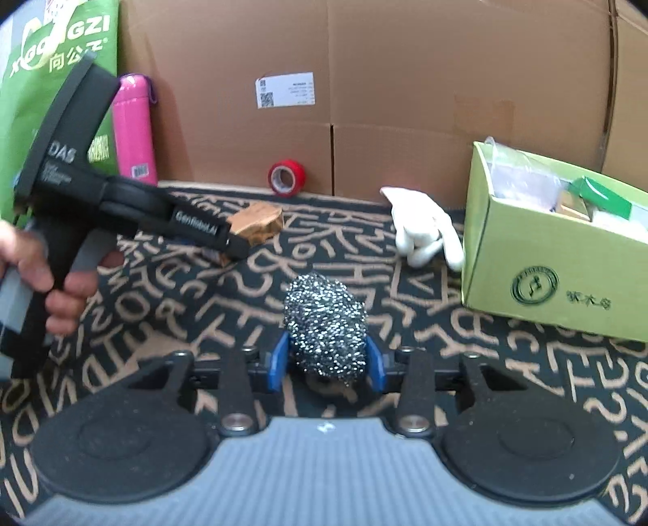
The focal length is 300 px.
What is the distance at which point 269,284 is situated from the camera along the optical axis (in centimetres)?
23.4

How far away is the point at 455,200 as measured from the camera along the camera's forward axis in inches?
12.84

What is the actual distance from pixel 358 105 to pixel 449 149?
0.113 m

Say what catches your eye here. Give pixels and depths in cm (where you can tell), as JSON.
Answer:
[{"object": "steel wool scourer", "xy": [326, 320], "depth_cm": 12.9}, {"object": "white glove", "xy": [421, 231], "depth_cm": 23.2}, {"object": "green bag", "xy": [53, 89]}, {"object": "light green box", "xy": [543, 275], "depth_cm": 15.9}]

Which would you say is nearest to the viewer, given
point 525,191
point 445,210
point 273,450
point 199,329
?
point 273,450

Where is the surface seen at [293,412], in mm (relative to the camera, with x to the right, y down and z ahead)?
(-18, 75, 145)

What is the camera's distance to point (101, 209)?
11.8cm

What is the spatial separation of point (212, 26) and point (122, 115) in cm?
19.3

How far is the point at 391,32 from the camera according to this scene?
9.60 inches

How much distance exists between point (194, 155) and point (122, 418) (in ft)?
1.484

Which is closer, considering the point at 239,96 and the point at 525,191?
the point at 525,191

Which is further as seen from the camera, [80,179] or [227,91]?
[227,91]

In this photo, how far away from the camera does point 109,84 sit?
0.100m

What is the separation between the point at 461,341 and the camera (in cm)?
18.2

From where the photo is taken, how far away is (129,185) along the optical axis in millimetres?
122

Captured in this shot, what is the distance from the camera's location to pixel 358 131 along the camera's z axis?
322mm

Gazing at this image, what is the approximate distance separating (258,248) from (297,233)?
0.045m

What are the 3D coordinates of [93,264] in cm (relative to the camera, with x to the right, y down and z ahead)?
(-13.7, -0.3, 13.7)
